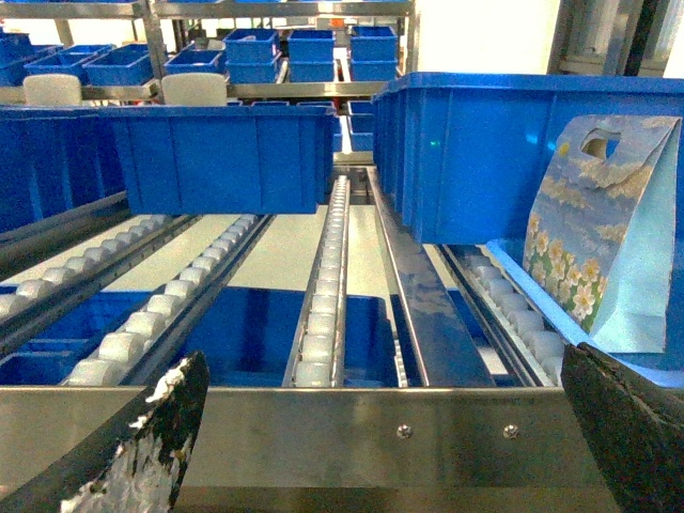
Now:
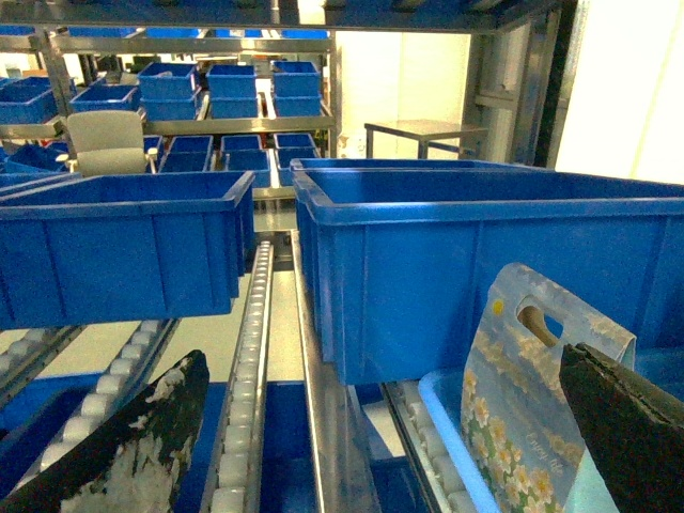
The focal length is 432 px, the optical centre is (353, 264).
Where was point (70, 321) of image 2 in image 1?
[184, 210]
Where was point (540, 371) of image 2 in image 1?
[597, 179]
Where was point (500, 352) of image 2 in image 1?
[563, 185]
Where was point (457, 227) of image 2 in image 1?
[532, 99]
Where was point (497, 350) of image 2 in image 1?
[561, 185]
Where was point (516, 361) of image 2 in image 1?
[577, 182]
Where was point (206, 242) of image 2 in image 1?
[300, 145]
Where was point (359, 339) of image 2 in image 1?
[436, 200]
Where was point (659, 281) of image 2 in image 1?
out of view
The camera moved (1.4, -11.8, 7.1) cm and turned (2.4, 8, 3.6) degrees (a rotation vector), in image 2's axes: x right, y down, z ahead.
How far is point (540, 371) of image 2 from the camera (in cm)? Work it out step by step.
Same point in image 1: (597, 179)
Lens distortion: small
Corrected for the turn = (597, 179) rotated by (-2.4, -8, -3.6) degrees = (517, 190)
Shift in y = 190 - 371 = -181 px
Pixels from centre = 190 - 264 = -74 px
Depth = (focal length · move down - pixels from centre · move ahead) / shift = (432 · (-11.8) - (-74) · 7.1) / (-181) = (-5097.6 - (-525.4)) / (-181) = -4572.2 / (-181) = 25.3 cm
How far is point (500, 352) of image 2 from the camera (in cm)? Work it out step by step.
Same point in image 1: (563, 185)
Lens distortion: small
Corrected for the turn = (563, 185) rotated by (-2.4, -8, -3.6) degrees = (487, 197)
Shift in y = 197 - 352 = -155 px
Pixels from centre = 197 - 264 = -67 px
Depth = (focal length · move down - pixels from centre · move ahead) / shift = (432 · (-11.8) - (-67) · 7.1) / (-155) = (-5097.6 - (-475.7)) / (-155) = -4621.9 / (-155) = 29.8 cm
